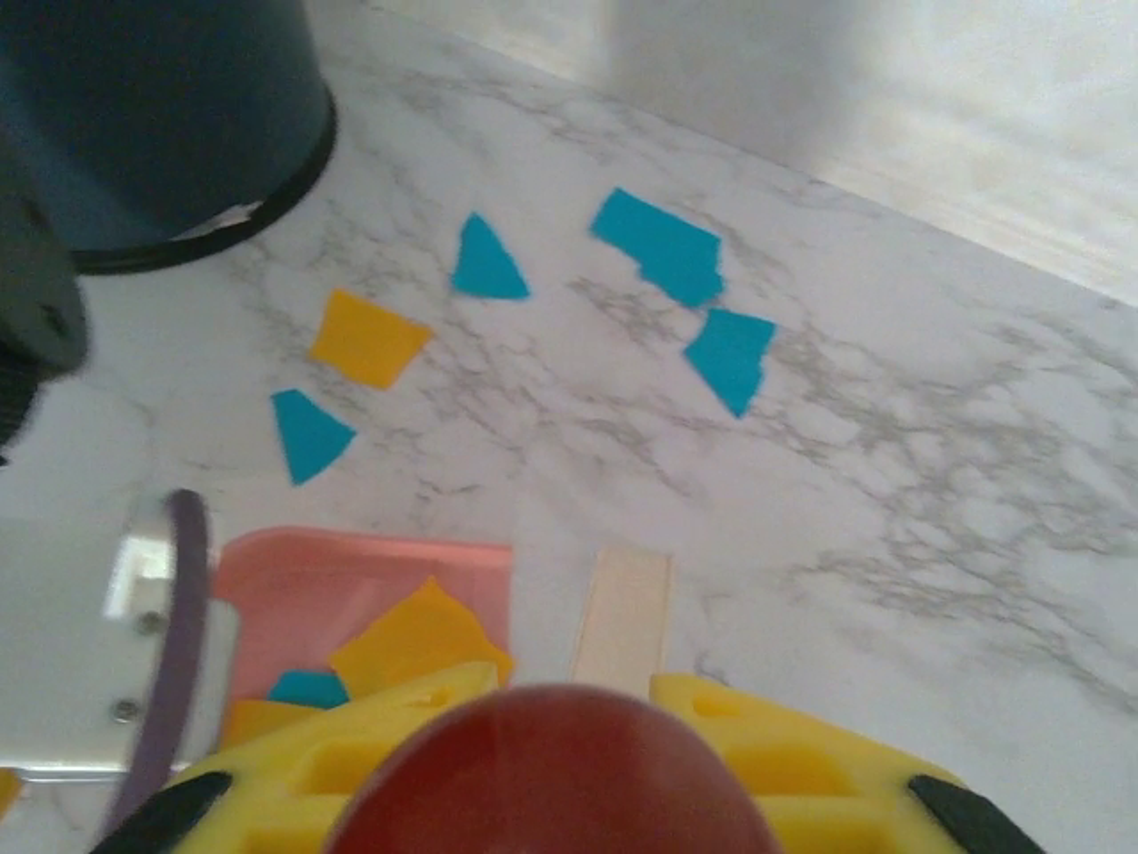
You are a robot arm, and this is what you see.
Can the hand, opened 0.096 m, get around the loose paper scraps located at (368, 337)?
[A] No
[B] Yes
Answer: B
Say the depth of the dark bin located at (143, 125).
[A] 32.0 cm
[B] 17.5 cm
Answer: A
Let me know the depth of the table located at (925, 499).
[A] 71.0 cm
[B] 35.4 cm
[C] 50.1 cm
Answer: B
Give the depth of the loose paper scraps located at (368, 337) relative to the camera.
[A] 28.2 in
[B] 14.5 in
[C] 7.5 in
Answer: B
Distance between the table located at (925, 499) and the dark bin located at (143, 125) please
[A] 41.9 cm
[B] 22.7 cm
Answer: A
